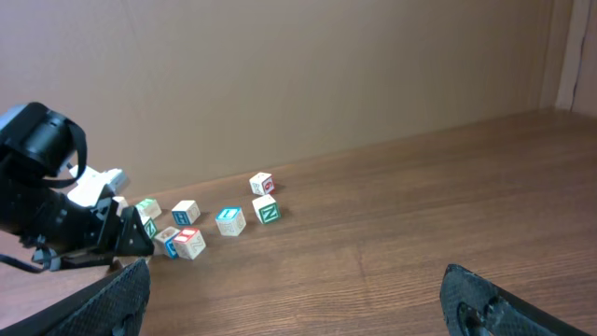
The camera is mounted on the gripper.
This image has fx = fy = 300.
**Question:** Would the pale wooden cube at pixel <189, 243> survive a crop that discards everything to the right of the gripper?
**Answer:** yes

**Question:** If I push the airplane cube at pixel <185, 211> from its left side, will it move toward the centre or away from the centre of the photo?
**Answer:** toward the centre

